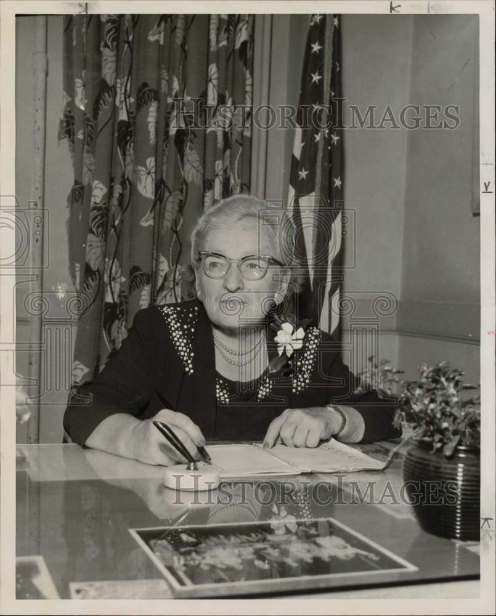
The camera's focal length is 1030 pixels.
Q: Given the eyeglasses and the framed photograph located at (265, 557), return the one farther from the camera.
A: The eyeglasses
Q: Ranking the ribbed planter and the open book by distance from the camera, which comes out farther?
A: The open book
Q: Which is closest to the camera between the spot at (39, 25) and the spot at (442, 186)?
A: The spot at (442, 186)
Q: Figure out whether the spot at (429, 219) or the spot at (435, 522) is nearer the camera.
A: The spot at (435, 522)
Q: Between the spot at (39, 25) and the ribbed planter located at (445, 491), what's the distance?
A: 1.54 m
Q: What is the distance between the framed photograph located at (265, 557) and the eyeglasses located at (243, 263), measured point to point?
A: 0.70 m
